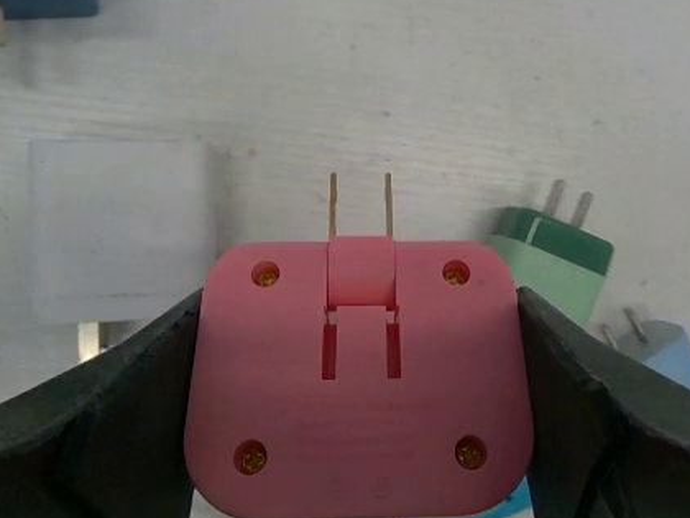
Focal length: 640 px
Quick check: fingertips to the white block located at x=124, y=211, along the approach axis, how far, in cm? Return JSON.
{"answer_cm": 4.5}
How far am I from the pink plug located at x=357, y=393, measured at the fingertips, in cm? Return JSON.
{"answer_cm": 3.2}
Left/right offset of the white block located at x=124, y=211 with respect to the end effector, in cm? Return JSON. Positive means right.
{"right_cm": -7.6}
